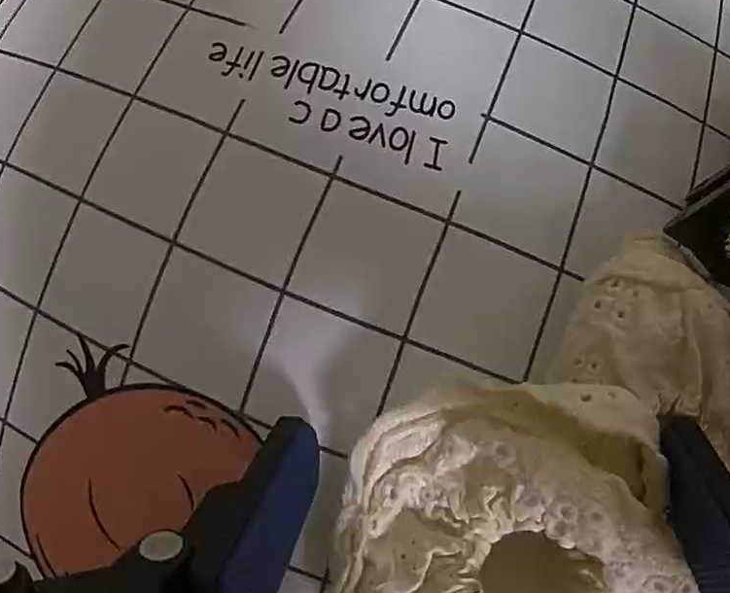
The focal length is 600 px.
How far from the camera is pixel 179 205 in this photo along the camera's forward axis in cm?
13.7

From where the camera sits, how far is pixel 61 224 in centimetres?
13.6

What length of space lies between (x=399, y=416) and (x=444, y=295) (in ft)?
0.11

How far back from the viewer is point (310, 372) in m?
0.13

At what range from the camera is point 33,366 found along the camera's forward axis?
131 mm

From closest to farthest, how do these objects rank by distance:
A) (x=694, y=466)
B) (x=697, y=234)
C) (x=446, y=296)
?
1. (x=694, y=466)
2. (x=697, y=234)
3. (x=446, y=296)

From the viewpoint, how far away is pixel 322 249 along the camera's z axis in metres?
0.14

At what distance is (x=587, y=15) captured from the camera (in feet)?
0.48

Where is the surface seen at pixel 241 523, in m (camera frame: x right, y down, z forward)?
(-0.020, 0.035, 0.087)

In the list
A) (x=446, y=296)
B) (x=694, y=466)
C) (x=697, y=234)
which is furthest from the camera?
(x=446, y=296)

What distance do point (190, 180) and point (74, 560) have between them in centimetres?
9.7

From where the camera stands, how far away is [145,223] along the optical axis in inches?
5.36

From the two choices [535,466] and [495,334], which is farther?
[495,334]

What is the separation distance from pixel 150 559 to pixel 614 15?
0.17 meters

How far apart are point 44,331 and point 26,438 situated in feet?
0.09

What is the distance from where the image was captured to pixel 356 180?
13.8cm

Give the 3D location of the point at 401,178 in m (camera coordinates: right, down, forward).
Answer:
(0.008, -0.028, 0.138)

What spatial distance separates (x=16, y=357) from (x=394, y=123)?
11.1cm

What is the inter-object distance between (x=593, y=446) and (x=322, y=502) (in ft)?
0.20

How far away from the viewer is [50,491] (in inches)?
4.98

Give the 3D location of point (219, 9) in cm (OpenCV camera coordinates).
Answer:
(-4.2, -7.6, 14.5)

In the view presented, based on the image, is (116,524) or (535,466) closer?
(535,466)
